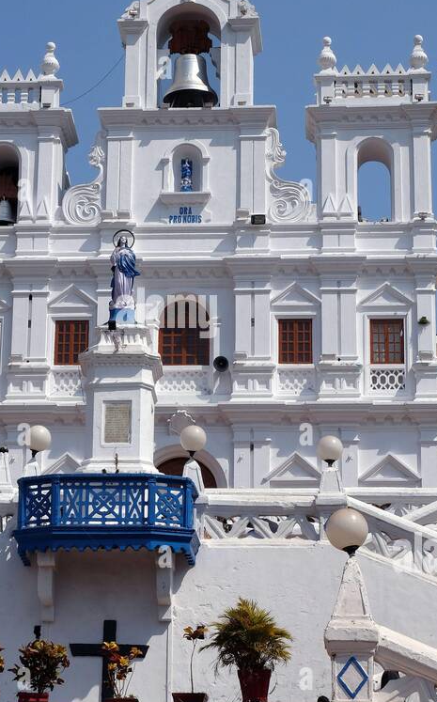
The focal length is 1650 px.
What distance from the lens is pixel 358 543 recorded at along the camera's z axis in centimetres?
1734

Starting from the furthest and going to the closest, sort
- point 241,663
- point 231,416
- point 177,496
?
1. point 231,416
2. point 177,496
3. point 241,663

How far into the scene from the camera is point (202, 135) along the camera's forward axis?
4284 cm

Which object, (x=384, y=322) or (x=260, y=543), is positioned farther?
(x=384, y=322)

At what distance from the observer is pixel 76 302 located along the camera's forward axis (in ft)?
138

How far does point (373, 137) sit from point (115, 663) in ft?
80.7

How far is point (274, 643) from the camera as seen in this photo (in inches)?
733

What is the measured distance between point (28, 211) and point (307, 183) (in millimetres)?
7272

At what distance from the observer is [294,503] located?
2481cm

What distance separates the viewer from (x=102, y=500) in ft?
78.3

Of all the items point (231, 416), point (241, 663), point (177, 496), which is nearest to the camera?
point (241, 663)

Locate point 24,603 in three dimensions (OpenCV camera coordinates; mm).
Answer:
(-2863, 3739, 24299)

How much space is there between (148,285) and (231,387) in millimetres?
3568

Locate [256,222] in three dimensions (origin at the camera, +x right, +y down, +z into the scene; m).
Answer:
(0.95, -3.27, 41.97)

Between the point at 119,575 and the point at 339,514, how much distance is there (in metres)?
7.74

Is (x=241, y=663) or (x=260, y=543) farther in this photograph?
(x=260, y=543)

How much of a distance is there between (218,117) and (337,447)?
17793 millimetres

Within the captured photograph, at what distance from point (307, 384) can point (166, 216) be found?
5889 mm

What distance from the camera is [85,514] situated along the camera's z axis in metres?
23.8

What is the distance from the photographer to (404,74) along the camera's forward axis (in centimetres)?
4301

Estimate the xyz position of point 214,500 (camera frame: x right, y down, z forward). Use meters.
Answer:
(-0.06, 2.25, 24.81)

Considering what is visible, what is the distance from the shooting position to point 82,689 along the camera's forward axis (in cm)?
2376

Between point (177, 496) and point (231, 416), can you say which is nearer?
point (177, 496)
